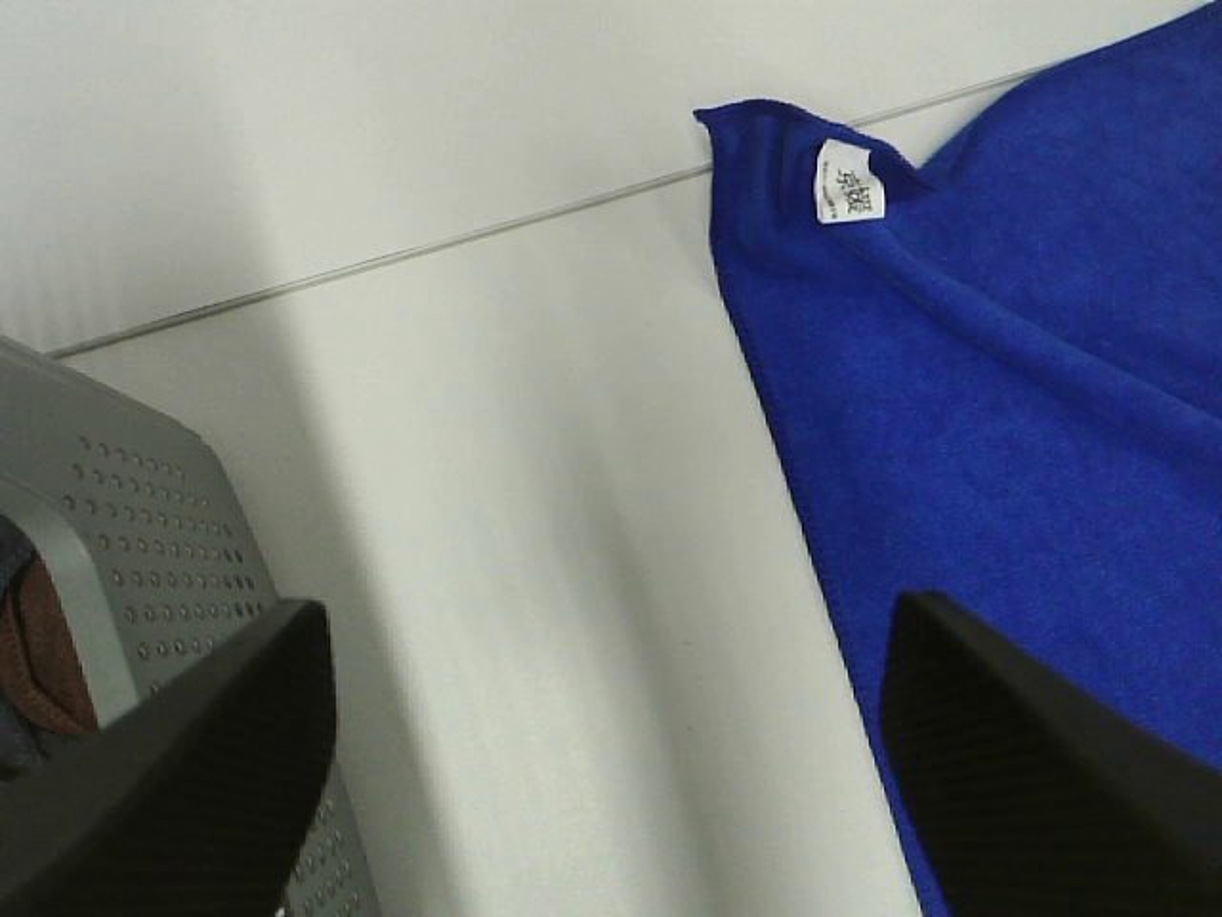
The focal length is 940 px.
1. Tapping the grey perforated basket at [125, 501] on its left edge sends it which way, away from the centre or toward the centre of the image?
toward the centre
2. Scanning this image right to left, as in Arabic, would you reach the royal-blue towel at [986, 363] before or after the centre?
before
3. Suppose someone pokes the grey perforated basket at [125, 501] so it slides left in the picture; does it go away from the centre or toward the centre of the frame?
away from the centre
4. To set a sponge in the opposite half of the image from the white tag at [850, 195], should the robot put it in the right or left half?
left
